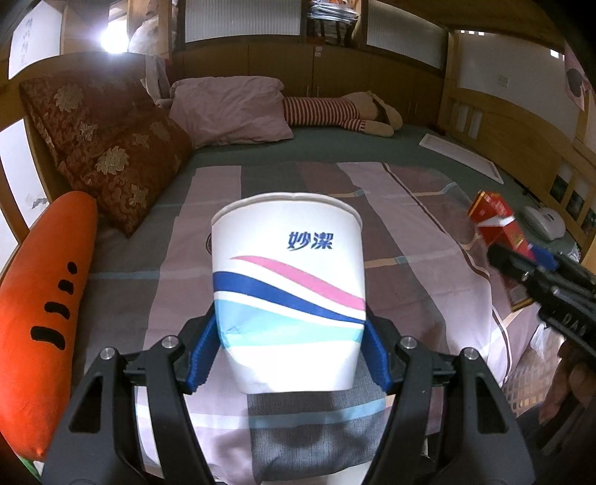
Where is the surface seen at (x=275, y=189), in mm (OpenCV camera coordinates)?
(-29, -114, 507)

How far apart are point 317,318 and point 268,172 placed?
53.1 cm

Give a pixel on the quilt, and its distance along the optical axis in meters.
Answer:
(421, 224), 0.429 meters

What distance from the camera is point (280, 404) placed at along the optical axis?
0.190 m

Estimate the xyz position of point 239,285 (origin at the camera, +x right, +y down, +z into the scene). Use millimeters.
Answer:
(-21, 19, 92)

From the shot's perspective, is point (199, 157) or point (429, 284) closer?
point (429, 284)

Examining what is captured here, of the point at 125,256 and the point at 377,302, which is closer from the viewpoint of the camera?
the point at 377,302

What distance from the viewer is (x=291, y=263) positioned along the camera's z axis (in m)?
0.093

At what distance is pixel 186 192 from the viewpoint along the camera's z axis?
496 millimetres

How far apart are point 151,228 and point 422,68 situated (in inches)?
72.05

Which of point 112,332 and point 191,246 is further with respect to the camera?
point 191,246

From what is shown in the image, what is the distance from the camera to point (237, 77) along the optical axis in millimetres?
840

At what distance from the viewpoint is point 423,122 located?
1.342 m

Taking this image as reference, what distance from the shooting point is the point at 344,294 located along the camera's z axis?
9.4cm

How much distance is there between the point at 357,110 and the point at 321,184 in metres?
0.708

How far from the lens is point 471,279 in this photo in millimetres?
311

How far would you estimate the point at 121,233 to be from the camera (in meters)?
0.378

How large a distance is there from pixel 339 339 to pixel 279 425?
6.64 inches

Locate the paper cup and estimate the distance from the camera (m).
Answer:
[287, 295], 0.090 m
